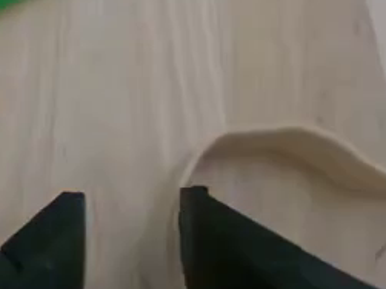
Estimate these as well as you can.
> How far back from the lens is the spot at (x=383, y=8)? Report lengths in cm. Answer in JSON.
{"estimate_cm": 17.0}
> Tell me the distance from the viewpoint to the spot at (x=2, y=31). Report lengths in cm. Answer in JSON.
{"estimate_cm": 13.2}
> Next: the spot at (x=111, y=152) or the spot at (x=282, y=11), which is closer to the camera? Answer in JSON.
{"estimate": "spot at (x=111, y=152)"}
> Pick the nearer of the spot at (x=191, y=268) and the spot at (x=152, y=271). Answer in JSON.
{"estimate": "spot at (x=191, y=268)"}
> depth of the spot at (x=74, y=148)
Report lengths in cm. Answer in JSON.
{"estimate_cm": 12.8}
